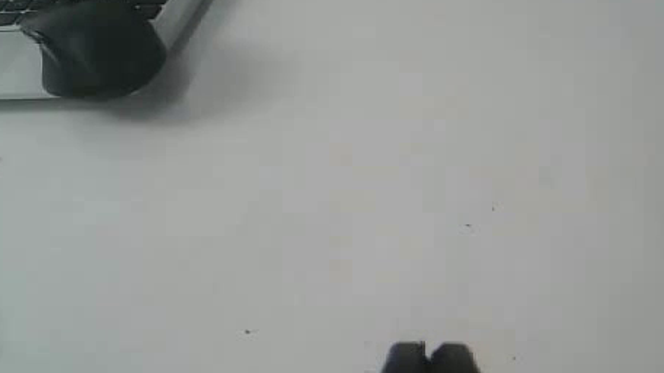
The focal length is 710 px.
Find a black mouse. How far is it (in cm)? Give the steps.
Location: (104, 53)
Edge pixels: (43, 66), (154, 29)
Apparent size = sqrt((154 - 43)^2 + (66 - 29)^2) = 117 px
Actual size ≈ 6.4 cm
Distance = focal length * actual size / apparent size = 710 * 6.4 / 117 = 38.8 cm
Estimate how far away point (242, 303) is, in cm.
30.5
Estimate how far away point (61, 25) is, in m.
0.38
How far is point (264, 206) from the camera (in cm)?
34.8
